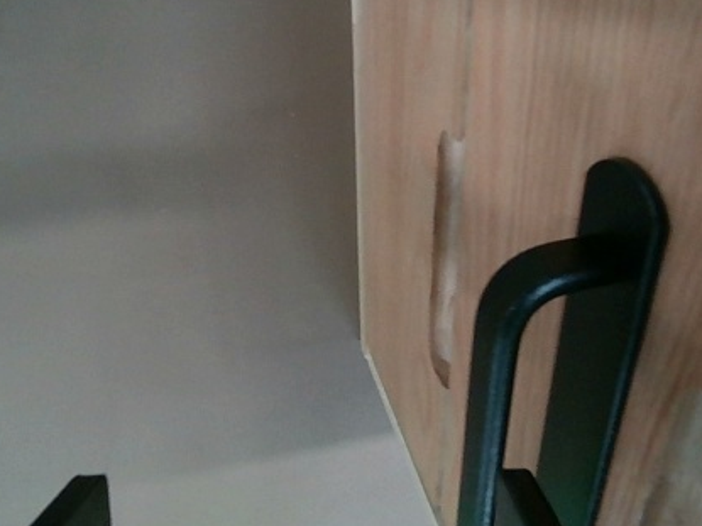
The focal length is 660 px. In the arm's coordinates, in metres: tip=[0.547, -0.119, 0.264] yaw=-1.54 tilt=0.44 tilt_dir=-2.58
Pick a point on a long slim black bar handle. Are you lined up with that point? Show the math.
Long slim black bar handle: at (484, 406)
Where the gripper would land: (220, 106)
Error right in the image ≈ 0.046 m
Error up in the image ≈ 0.008 m, after correcting for the viewing angle (in raw pixels, the point is below the landing spot)
Image right, in the arm's axes = (cos(yaw), sin(yaw)) = (cos(-1.54), sin(-1.54)) = (0.031, -1.000)
Image up, in the arm's axes = (-sin(yaw), cos(yaw)) = (1.000, 0.031)
Move = error right × image right + error up × image up = 0.046 × (0.031, -1.000) + 0.008 × (1.000, 0.031) = (0.009, -0.046) m
Goal = tip + move = (0.547, -0.119) + (0.009, -0.046) = (0.556, -0.165) m
Distance to move = √(0.009² + (-0.046)²) = 0.047 m
Lined up (within 0.02 m)? 0.047 ≥ 0.02, so no
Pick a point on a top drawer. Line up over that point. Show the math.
Top drawer: at (616, 82)
Where the gripper would land: (220, 106)
Error right in the image ≈ 0.079 m
Error up in the image ≈ 0.083 m
Image right, in the arm's axes = (cos(yaw), sin(yaw)) = (cos(-1.54), sin(-1.54)) = (0.031, -1.000)
Image up, in the arm's axes = (-sin(yaw), cos(yaw)) = (1.000, 0.031)
Move = error right × image right + error up × image up = 0.079 × (0.031, -1.000) + 0.083 × (1.000, 0.031) = (0.085, -0.076) m
Goal = tip + move = (0.547, -0.119) + (0.085, -0.076) = (0.632, -0.195) m
Distance to move = √(0.085² + (-0.076)²) = 0.114 m
Lined up to begin with (within 0.02 m)? 0.114 ≥ 0.02, so no
